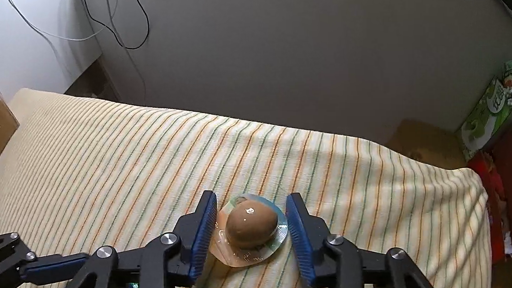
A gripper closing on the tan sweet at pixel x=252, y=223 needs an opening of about 2.6 cm.
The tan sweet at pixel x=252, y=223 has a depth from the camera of 10.4 cm.
